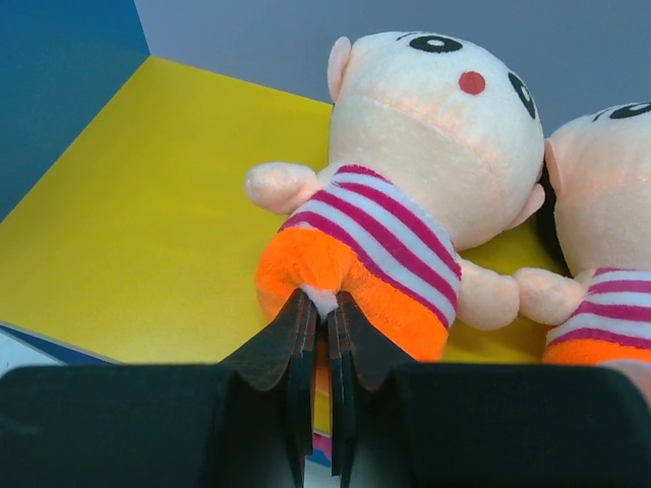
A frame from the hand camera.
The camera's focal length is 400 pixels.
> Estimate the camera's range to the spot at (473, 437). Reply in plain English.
Depth: 3.0 centimetres.
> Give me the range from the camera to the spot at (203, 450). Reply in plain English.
Looks like 3.0 centimetres.
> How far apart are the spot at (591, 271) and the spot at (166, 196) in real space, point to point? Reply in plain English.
That's roughly 21.5 centimetres.
